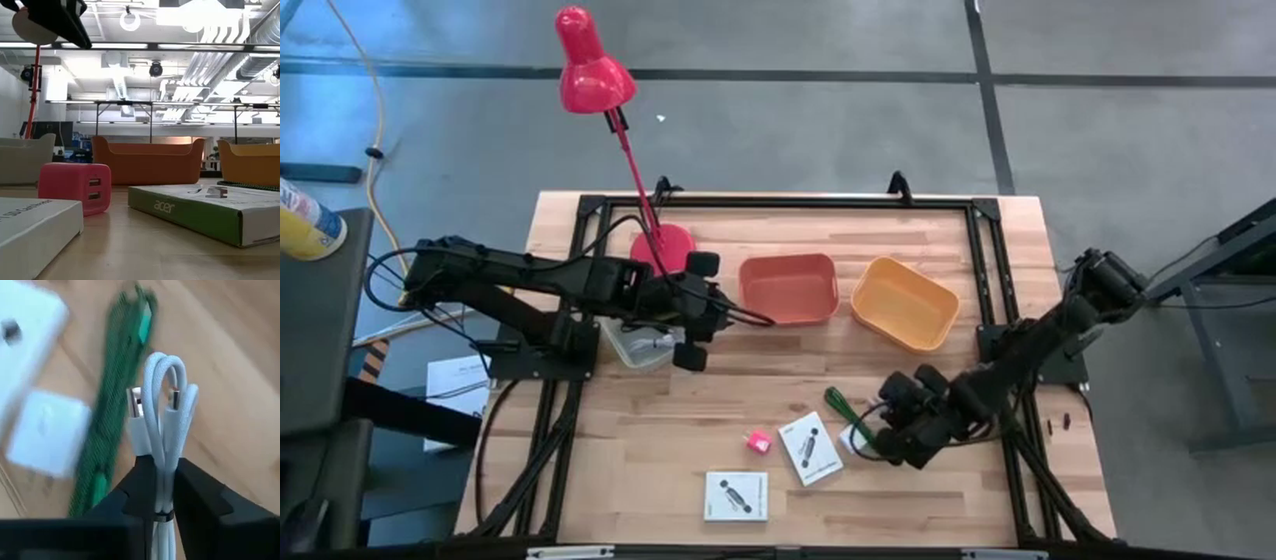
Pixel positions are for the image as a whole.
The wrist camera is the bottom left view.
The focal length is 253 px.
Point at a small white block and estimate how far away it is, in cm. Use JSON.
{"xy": [46, 432], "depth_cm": 14.7}
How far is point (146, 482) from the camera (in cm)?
7.7
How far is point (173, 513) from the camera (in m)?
0.10
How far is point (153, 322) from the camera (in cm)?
17.3
